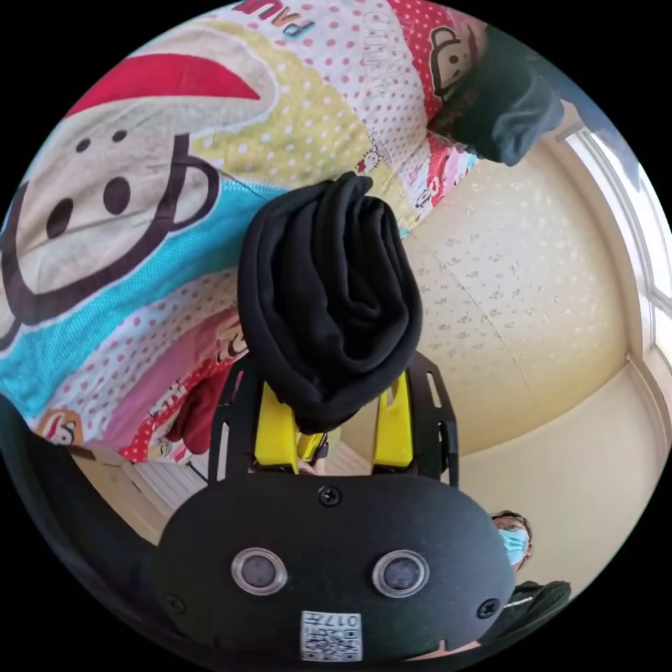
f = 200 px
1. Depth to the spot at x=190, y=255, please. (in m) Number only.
0.11
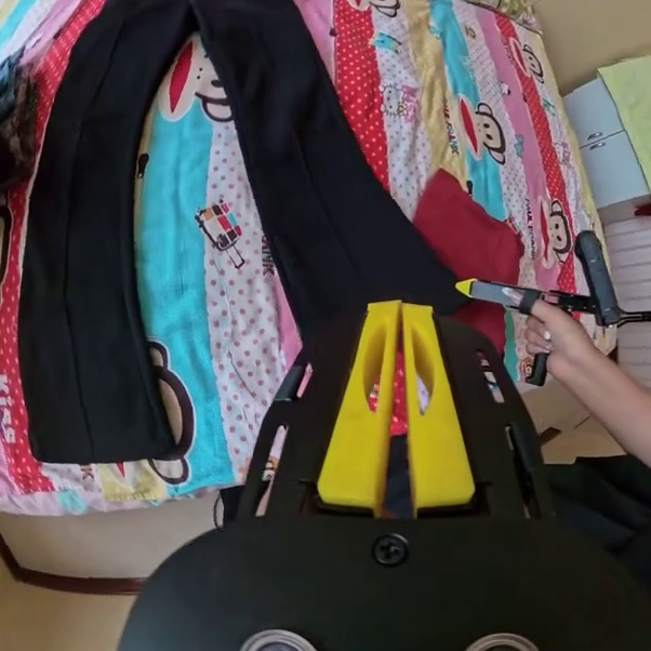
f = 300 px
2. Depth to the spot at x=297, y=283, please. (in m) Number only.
0.43
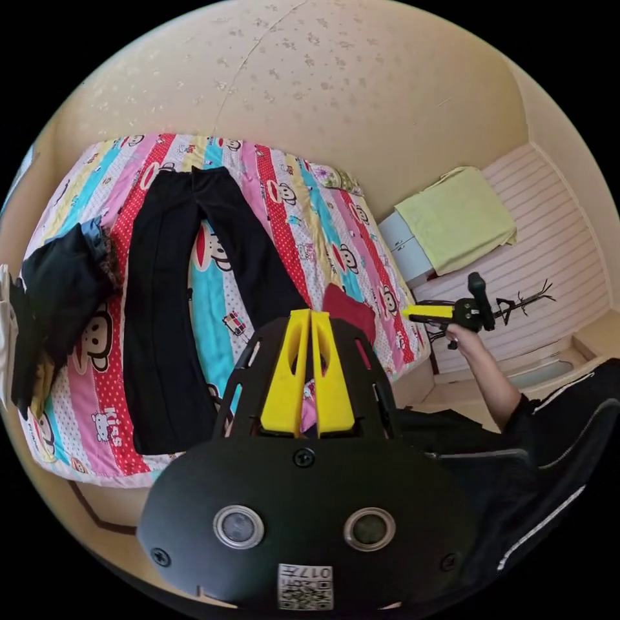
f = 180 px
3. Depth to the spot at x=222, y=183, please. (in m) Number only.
0.58
